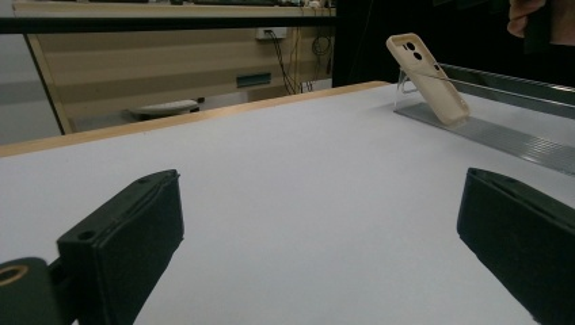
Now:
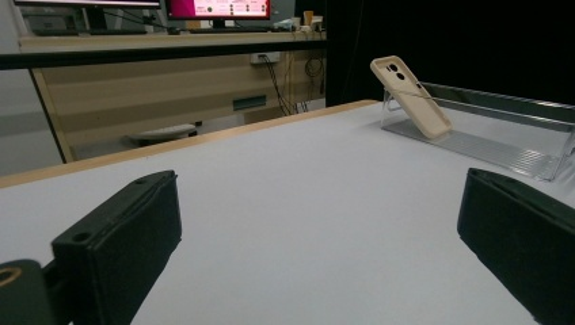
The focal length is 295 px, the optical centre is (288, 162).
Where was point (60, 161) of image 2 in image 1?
[58, 133]
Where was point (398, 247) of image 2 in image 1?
[414, 242]
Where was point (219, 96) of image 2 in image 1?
[222, 72]
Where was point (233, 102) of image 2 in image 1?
[237, 79]
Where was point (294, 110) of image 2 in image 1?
[299, 89]
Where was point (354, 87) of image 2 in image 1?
[362, 68]
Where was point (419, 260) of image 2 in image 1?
[438, 258]
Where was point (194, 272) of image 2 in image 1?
[191, 262]
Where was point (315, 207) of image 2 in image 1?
[323, 194]
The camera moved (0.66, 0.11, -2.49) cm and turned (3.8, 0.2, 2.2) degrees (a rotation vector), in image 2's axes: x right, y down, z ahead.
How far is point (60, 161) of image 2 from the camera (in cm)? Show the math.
Match in image 1: (58, 133)
Lens distortion: small
Corrected for the turn = (58, 133) rotated by (-3.8, -0.2, -2.2) degrees = (57, 161)
Shift in x = 57 - 60 = -3 px, too small to triangulate
Estimated depth ~ 123.4 cm
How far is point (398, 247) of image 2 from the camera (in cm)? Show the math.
Match in image 1: (414, 242)
Lens distortion: small
Corrected for the turn = (414, 242) rotated by (-3.8, -0.2, -2.2) degrees = (419, 258)
Shift in x = 419 - 398 = 21 px
Pixels from centre = 419 - 288 = 131 px
Depth = (focal length * move right - pixels from centre * move ahead) / shift = (295 * 0.66 - 131 * (-2.49)) / 21 = (194.7 - (-326.19)) / 21 = 520.89 / 21 = 24.8 cm
